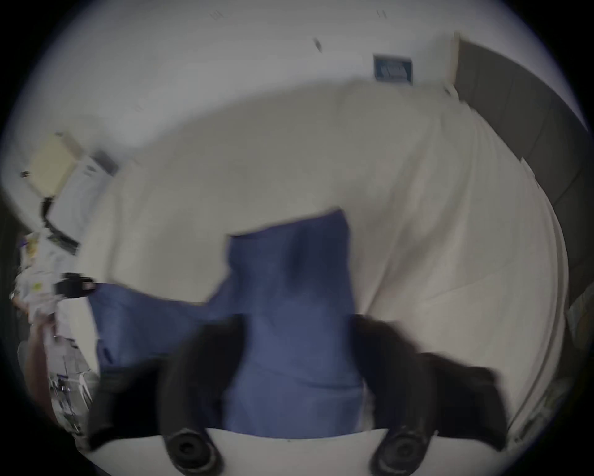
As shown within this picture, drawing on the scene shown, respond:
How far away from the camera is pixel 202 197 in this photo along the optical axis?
290 millimetres

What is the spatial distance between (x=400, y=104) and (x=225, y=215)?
18.94 inches

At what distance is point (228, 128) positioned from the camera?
40.5 centimetres

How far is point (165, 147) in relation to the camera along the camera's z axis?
496 mm

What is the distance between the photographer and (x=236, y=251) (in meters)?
0.221

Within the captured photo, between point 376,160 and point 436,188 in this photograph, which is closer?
point 436,188

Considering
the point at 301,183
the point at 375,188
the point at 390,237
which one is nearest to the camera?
the point at 390,237

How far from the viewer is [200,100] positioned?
588 mm

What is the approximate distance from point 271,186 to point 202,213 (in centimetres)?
12.8

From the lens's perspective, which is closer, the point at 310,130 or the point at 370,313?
the point at 370,313

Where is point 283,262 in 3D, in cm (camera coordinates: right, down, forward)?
(-1.6, 2.8, 20.3)

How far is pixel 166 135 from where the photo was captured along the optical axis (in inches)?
22.65

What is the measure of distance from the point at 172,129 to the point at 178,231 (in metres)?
0.724

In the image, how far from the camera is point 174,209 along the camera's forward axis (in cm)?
29.9

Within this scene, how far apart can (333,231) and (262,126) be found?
12.92 inches

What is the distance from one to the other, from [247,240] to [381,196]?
0.610 ft

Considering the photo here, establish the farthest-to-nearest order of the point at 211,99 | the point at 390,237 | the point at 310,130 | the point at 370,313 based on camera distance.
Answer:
1. the point at 211,99
2. the point at 310,130
3. the point at 390,237
4. the point at 370,313

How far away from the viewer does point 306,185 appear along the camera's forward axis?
24.6 centimetres

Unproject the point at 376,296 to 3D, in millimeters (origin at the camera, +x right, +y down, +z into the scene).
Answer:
(82, 60, 163)

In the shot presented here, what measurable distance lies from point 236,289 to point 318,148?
258 millimetres

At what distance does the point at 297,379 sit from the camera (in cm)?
15.9

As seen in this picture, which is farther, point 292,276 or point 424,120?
point 424,120

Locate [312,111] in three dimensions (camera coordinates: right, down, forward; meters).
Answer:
(0.038, -0.307, 0.353)
